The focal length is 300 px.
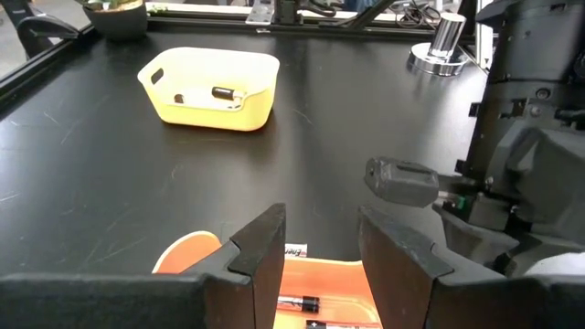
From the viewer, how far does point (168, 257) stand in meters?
0.18

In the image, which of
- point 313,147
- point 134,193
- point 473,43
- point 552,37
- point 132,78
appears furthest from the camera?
point 473,43

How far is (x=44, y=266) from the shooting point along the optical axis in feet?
0.81

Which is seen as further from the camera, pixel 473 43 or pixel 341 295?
pixel 473 43

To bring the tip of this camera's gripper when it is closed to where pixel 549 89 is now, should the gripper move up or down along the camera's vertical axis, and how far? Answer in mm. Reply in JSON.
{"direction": "up", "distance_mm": 63}

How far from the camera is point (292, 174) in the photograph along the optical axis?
0.34m

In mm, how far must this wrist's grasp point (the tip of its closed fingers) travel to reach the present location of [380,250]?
31

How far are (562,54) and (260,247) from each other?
0.19 metres

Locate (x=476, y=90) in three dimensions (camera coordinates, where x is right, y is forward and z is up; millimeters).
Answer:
(316, 511, 137)

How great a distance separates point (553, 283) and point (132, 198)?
33.8cm

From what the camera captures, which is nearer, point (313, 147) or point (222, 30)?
point (313, 147)

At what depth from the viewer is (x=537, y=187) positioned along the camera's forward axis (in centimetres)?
14.9

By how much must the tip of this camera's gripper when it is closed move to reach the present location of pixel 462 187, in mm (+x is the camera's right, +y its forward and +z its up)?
(93, 71, 7)

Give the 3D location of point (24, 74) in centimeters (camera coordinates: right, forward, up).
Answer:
(-43.1, 46.7, 15.0)

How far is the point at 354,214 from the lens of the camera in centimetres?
30.2

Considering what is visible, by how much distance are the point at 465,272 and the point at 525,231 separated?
0.498 ft

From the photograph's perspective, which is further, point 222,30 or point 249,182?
point 222,30

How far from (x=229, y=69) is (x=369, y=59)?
0.29m

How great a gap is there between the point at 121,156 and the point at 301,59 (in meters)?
0.37

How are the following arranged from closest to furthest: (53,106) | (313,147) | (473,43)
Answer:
1. (313,147)
2. (53,106)
3. (473,43)

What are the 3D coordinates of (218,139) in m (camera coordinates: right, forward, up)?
(-0.099, 0.385, 0.038)

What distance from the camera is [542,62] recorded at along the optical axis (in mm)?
162

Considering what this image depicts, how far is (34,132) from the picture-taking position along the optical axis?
381 mm

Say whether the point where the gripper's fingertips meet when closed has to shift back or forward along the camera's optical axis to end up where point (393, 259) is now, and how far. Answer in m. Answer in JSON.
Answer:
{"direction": "back", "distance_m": 0.035}

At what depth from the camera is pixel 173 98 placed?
42.7 cm

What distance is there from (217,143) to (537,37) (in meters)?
0.32

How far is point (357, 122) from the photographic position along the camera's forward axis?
1.390 feet
